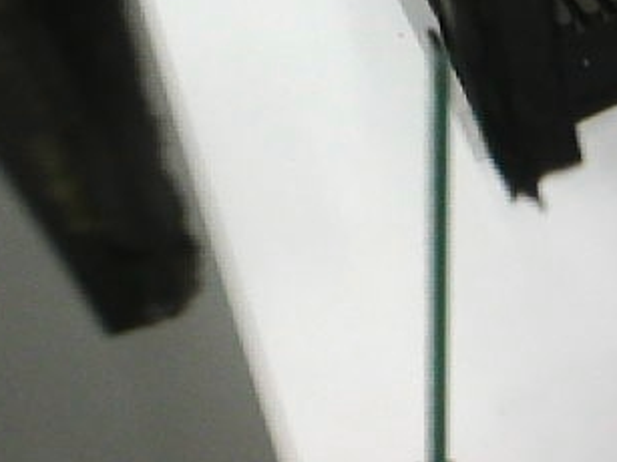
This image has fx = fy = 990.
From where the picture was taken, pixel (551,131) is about 98 mm away.
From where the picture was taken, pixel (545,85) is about 96 mm away.
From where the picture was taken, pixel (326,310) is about 331 mm away.
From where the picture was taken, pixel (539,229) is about 322 mm away.
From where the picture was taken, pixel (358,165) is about 363 mm away.
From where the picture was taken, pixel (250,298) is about 345 mm away.
